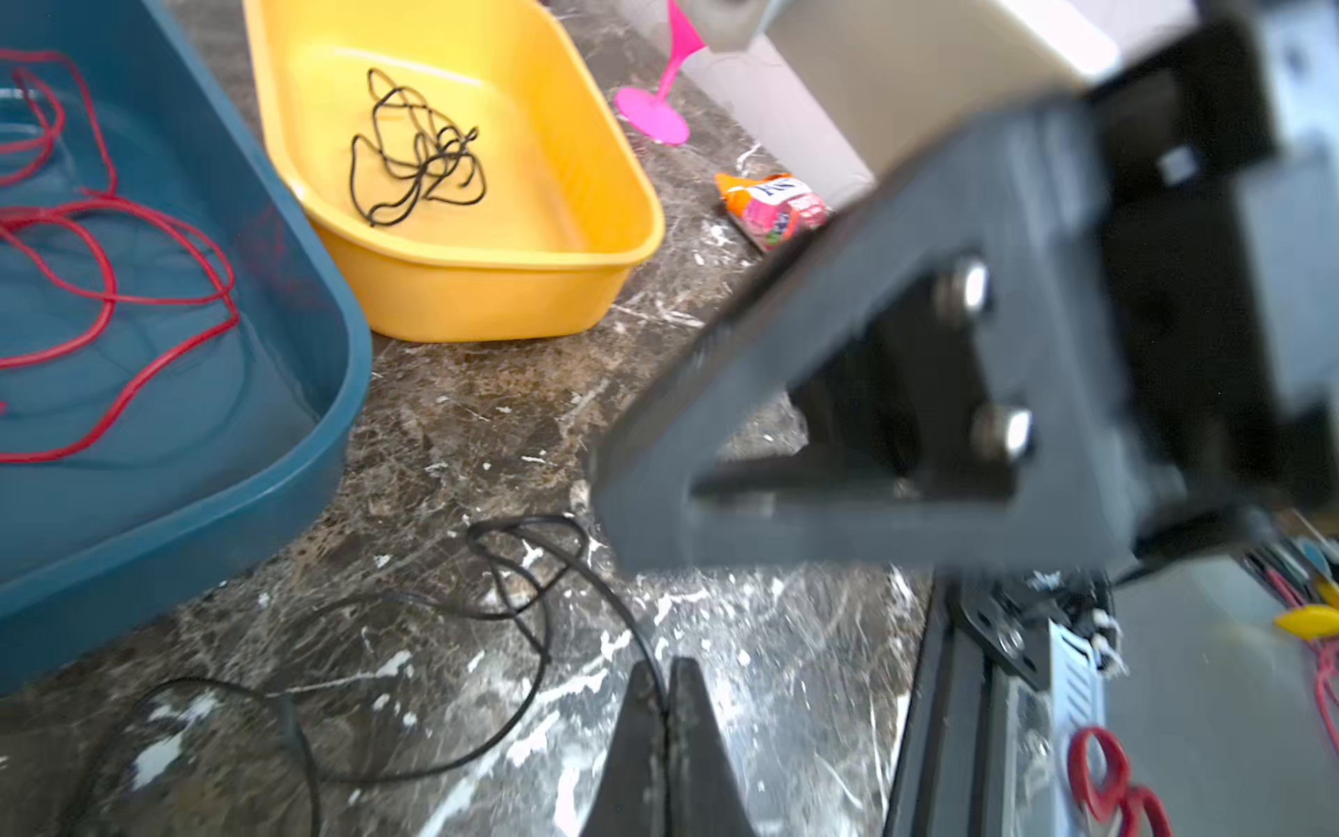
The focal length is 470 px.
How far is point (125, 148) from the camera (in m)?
0.199
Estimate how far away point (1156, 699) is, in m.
0.326
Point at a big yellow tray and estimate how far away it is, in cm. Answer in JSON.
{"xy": [504, 268], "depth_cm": 18.6}
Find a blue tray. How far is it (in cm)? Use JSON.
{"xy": [183, 483], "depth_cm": 15.4}
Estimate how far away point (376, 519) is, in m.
0.177
